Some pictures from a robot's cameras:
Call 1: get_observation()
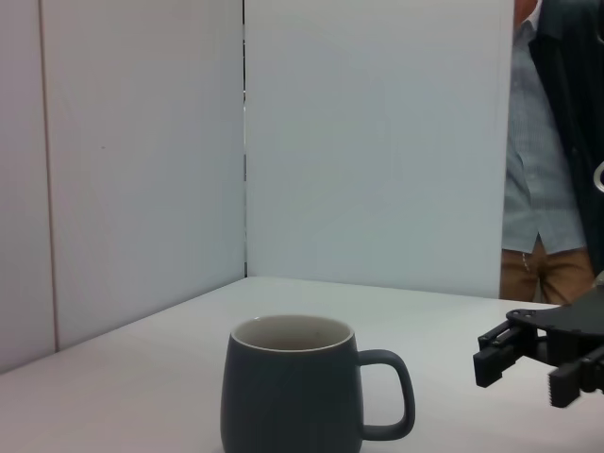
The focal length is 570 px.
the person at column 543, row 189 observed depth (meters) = 1.11
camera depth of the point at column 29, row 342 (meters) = 0.57
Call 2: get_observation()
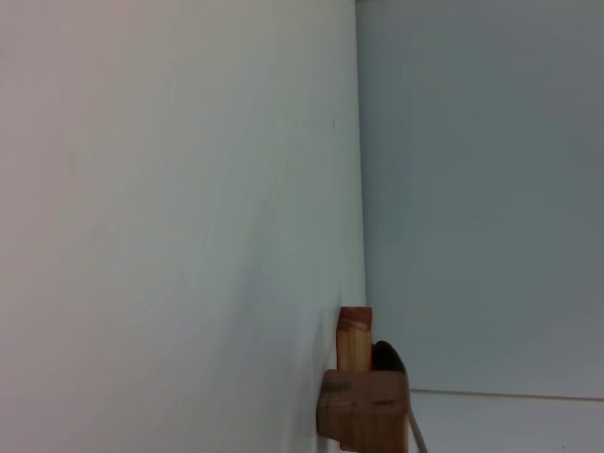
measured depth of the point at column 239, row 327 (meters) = 0.11
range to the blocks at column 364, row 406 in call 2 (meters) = 0.20
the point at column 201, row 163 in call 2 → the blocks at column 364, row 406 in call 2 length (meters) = 0.14
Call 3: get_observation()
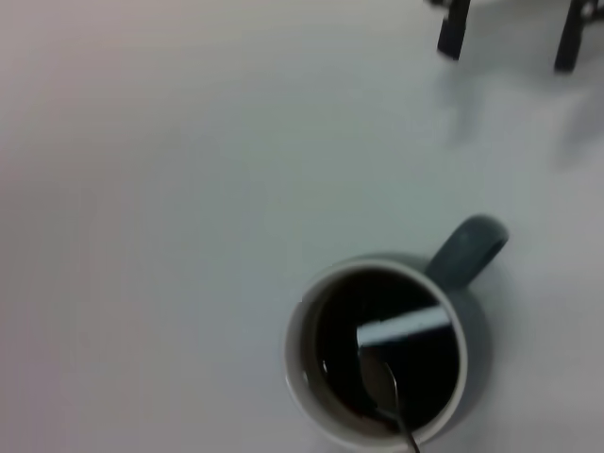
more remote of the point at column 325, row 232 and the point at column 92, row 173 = point at column 92, row 173
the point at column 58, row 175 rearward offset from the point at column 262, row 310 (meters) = 0.07
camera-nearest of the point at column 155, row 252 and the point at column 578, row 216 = point at column 578, row 216
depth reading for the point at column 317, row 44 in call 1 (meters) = 0.88
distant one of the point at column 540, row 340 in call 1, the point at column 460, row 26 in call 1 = point at column 460, row 26 in call 1
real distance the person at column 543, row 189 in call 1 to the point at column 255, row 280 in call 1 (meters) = 0.59
